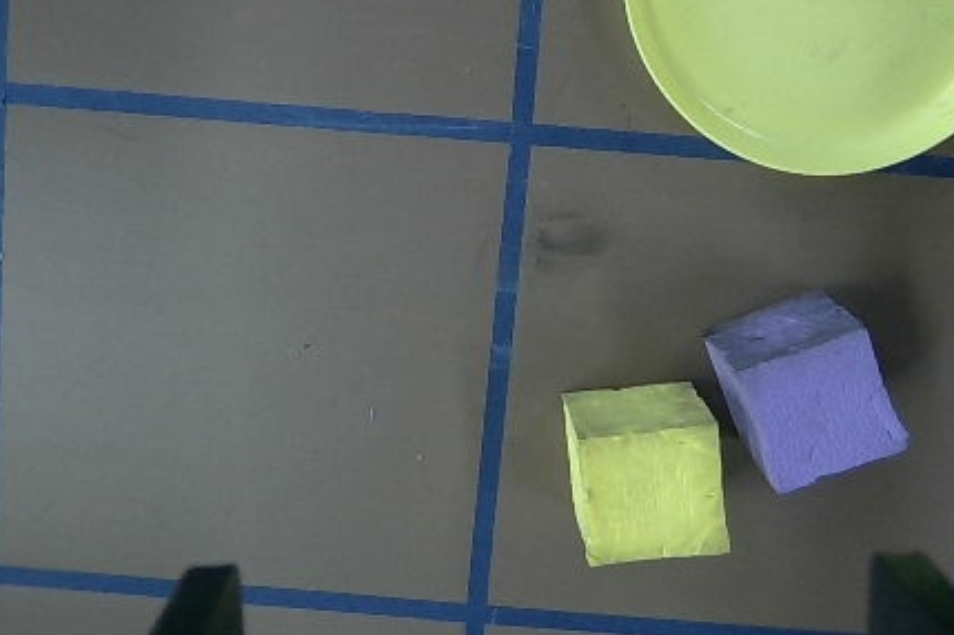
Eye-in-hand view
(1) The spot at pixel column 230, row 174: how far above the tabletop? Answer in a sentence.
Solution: The spot at pixel column 230, row 174 is 0.000 metres above the tabletop.
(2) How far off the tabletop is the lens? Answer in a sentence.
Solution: The lens's height over the tabletop is 0.475 metres.
